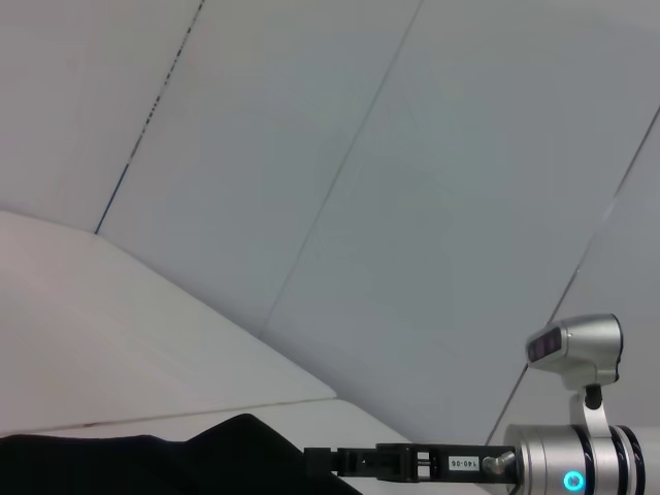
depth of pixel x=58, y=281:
79.4 centimetres
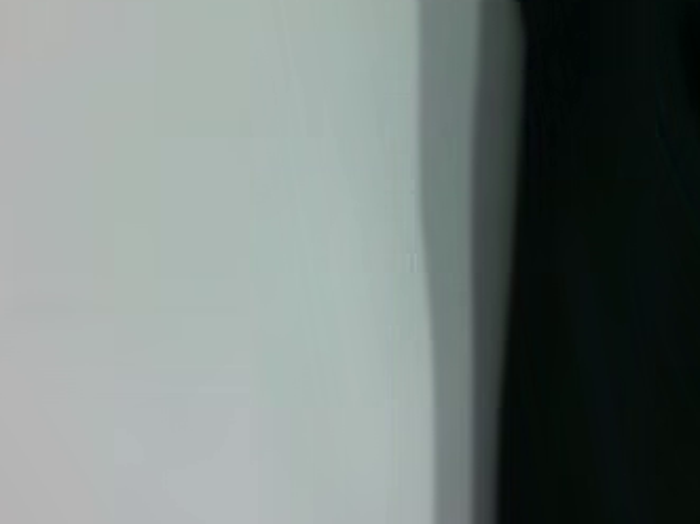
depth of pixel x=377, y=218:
20.6 centimetres
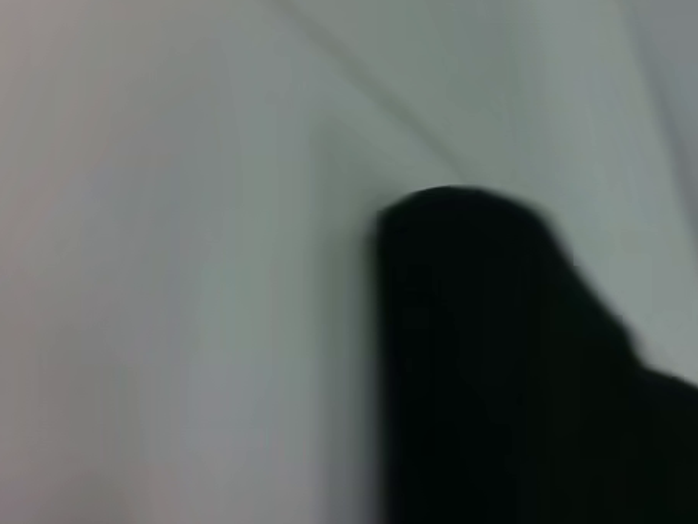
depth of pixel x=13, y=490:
16.4 centimetres
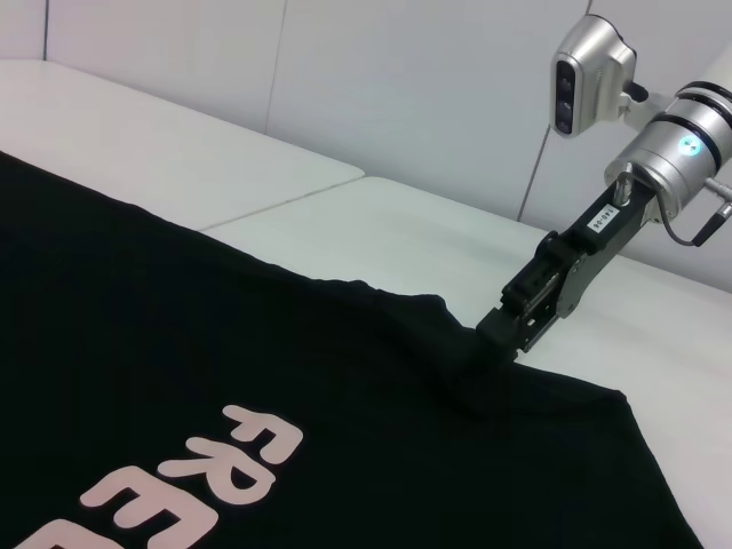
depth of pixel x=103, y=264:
49.3 centimetres
